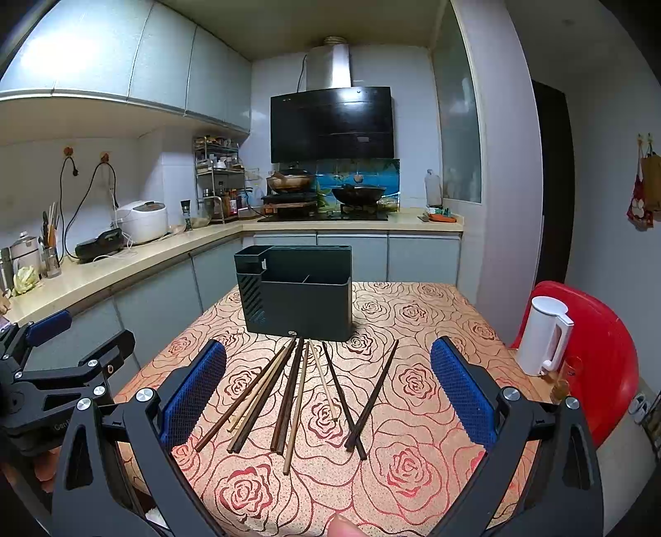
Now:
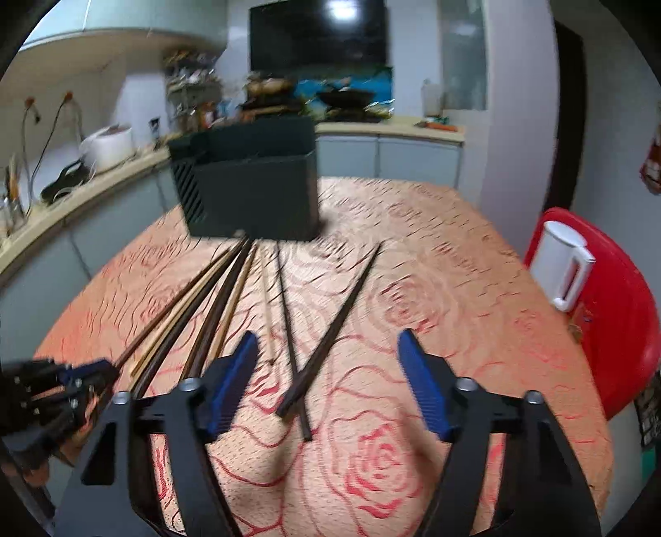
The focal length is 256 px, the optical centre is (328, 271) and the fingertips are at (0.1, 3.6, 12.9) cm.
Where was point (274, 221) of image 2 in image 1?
[320, 327]
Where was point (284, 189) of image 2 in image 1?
[330, 306]
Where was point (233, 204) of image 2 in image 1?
[289, 313]
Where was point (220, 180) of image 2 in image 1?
[281, 295]
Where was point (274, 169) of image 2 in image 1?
[324, 292]
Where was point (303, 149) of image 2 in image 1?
[345, 277]
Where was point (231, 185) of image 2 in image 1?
[289, 299]
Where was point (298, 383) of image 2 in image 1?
[355, 431]
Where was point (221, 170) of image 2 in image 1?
[282, 288]
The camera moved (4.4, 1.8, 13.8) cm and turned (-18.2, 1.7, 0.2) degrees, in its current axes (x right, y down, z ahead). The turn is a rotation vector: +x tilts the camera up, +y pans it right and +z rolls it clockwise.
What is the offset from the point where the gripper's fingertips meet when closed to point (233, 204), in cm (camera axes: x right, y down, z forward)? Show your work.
In image 1: (289, 313)
Lens distortion: too large to triangulate
Depth: about 31.5 cm
Right of the camera: about -12.6 cm
Down from the camera: about -8.9 cm
From the fingertips = (right, down, depth) - fingertips = (-12.6, -8.9, 31.5) - (0.1, 3.6, 12.9) = (-12.7, -12.5, 18.6) cm
Between the fingers? no
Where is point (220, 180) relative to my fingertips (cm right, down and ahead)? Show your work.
In image 1: (281, 295)
Lens distortion: too large to triangulate
Depth: about 29.5 cm
Right of the camera: about -14.0 cm
Down from the camera: about -11.8 cm
From the fingertips = (right, down, depth) - fingertips = (-14.0, -11.8, 29.5) - (0.1, 3.6, 12.9) = (-14.1, -15.4, 16.6) cm
Between the fingers? no
